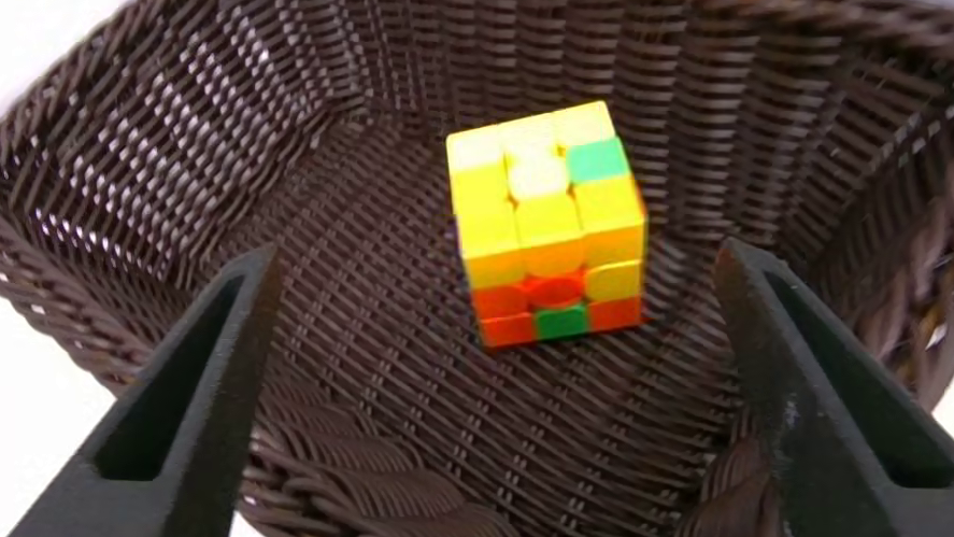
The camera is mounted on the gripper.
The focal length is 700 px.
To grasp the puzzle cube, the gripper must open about 5.7 centimeters.
